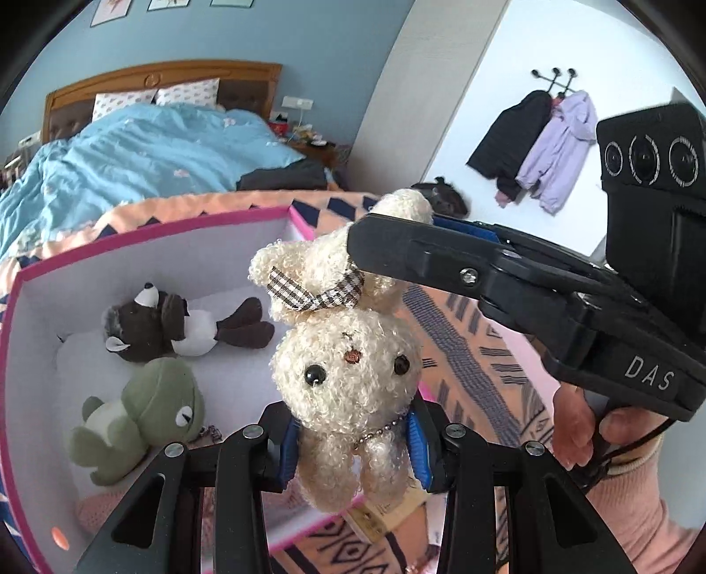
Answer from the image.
From where the camera stands, is the spot at pixel [505, 224] or the spot at pixel [125, 369] closer?
Answer:
The spot at pixel [125, 369]
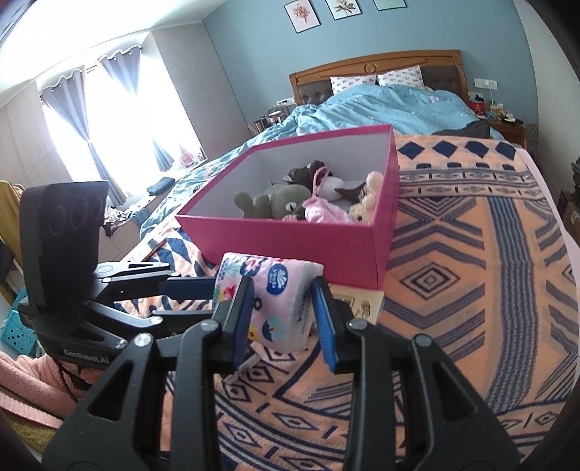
From where the camera stands, is the spot at pixel [179, 183] or the spot at pixel [257, 383] closer?
Answer:
The spot at pixel [257, 383]
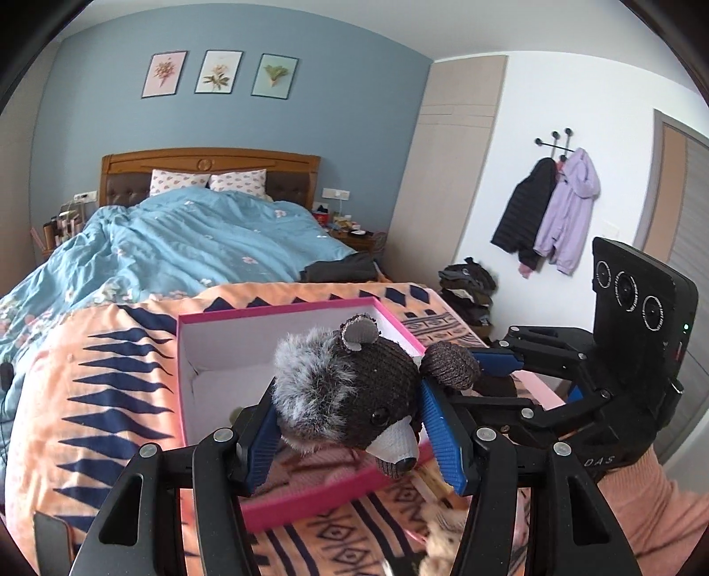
From where the camera stands, is the spot at pixel [235, 326] or the spot at pixel [364, 259] closer?
Answer:
The spot at pixel [235, 326]
